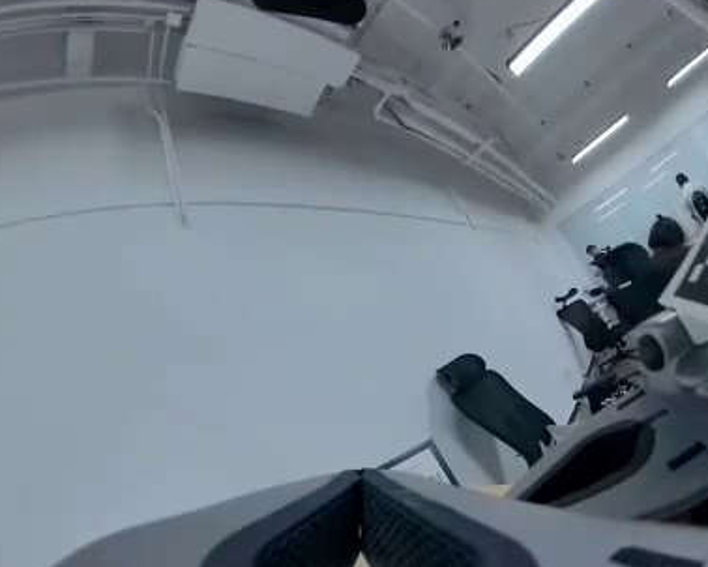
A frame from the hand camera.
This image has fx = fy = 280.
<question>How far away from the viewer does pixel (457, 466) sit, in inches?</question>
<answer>Roughly 42.6 inches</answer>
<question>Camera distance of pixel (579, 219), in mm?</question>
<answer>Roughly 4398 millimeters</answer>
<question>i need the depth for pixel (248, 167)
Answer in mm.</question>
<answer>Roughly 1404 millimeters</answer>
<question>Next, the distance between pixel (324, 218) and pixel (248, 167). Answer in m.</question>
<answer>Roughly 0.480 meters</answer>
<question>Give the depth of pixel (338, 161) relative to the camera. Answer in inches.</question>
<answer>Roughly 75.0 inches</answer>
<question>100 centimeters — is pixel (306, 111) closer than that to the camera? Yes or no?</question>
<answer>No</answer>
